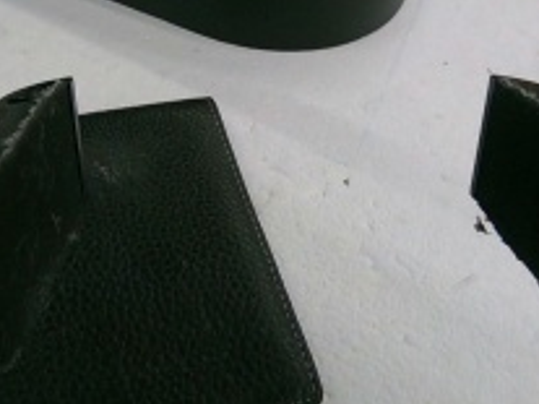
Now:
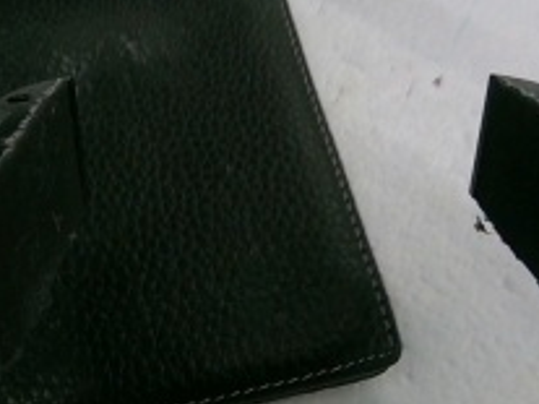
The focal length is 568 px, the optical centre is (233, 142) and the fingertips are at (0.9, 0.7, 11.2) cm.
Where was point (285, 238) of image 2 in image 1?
[231, 315]
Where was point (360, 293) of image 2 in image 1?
[290, 353]
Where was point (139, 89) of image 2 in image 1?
[111, 204]
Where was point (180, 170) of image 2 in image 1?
[147, 267]
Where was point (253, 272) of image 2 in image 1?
[208, 343]
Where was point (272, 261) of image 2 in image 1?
[221, 334]
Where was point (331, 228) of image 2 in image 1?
[266, 304]
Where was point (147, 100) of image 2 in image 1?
[118, 212]
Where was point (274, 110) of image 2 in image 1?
[218, 215]
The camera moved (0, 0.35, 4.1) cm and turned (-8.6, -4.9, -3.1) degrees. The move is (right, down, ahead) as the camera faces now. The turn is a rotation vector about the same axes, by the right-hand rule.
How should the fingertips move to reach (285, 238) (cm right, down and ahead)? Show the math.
Same point in image 1: (231, 315)
Lens distortion: small
Corrected for the turn = (231, 315) rotated by (8.6, 4.9, 3.1) degrees = (272, 227)
Disparity in x = 272 - 285 = -13 px
Pixels from centre = 272 - 233 = 39 px
Depth = (focal length * move right - pixels from centre * move ahead) / disparity = (568 * 0 - 39 * 4.1) / (-13) = (0 - 159.9) / (-13) = -159.9 / (-13) = 12.3 cm
Right of the camera = (x - centre x) * depth / focal length = (285 - 233) * 12.3 / 568 = 1.1 cm
Down from the camera = (y - centre y) * depth / focal length = (238 - 142) * 12.3 / 568 = 2.1 cm
From the fingertips = (right, down, depth) - fingertips = (1.1, 2.1, 12.3) - (0.9, 0.7, 11.2) = (0.2, 1.4, 1.1) cm
Between the fingers? maybe
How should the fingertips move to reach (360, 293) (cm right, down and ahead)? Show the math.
Same point in image 1: (290, 353)
Lens distortion: small
Corrected for the turn = (290, 353) rotated by (8.6, 4.9, 3.1) degrees = (327, 266)
Disparity in x = 327 - 360 = -33 px
Pixels from centre = 327 - 233 = 94 px
Depth = (focal length * move right - pixels from centre * move ahead) / disparity = (568 * 0 - 94 * 4.1) / (-33) = (0 - 385.4) / (-33) = -385.4 / (-33) = 11.7 cm
Right of the camera = (x - centre x) * depth / focal length = (360 - 233) * 11.7 / 568 = 2.6 cm
Down from the camera = (y - centre y) * depth / focal length = (293 - 142) * 11.7 / 568 = 3.1 cm
From the fingertips = (right, down, depth) - fingertips = (2.6, 3.1, 11.7) - (0.9, 0.7, 11.2) = (1.7, 2.4, 0.5) cm
Between the fingers? no
